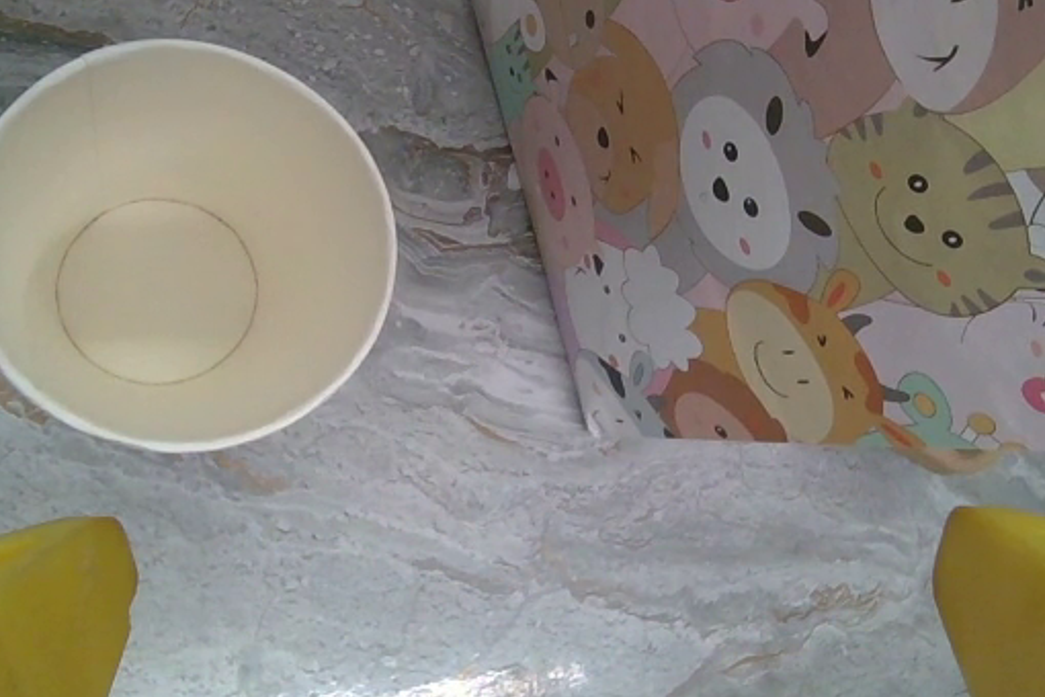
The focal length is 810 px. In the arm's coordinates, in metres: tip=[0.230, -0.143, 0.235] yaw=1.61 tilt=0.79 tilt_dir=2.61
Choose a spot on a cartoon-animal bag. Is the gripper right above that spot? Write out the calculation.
Cartoon-animal bag: at (824, 29)
Where the gripper would land: (233, 463)
Error right in the picture ~ 0.104 m
Error up in the picture ~ 0.109 m
Picture right, in the arm's axes = (cos(yaw), sin(yaw)) = (cos(1.61), sin(1.61)) = (-0.039, 0.999)
Picture up, in the arm's axes = (-sin(yaw), cos(yaw)) = (-0.999, -0.039)
Move = error right * picture right + error up * picture up = 0.104 * (-0.039, 0.999) + 0.109 * (-0.999, -0.039) = (-0.113, 0.100) m
New position = tip + move = (0.230, -0.143) + (-0.113, 0.100) = (0.117, -0.043) m
Distance to move = sqrt((-0.113)**2 + 0.100**2) = 0.151 m
Lined up (within 0.02 m)? 0.151 >= 0.02, so no
